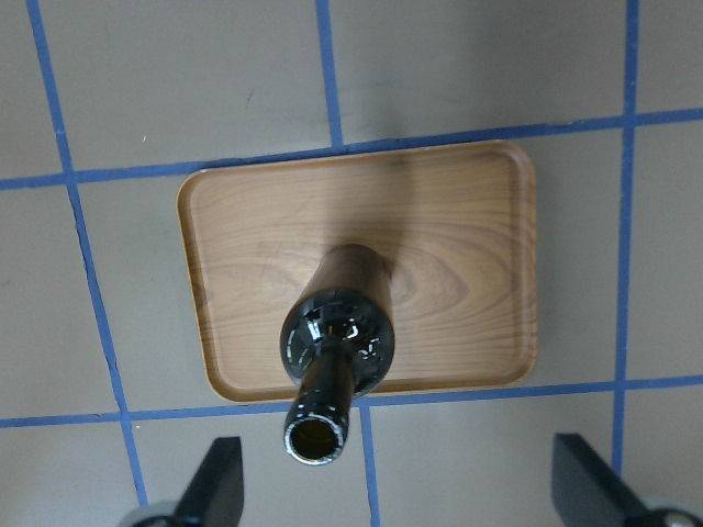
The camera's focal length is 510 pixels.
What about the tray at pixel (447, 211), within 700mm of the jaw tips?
Yes.
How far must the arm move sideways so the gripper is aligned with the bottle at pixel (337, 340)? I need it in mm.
left 22
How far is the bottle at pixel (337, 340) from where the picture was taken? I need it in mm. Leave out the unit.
288
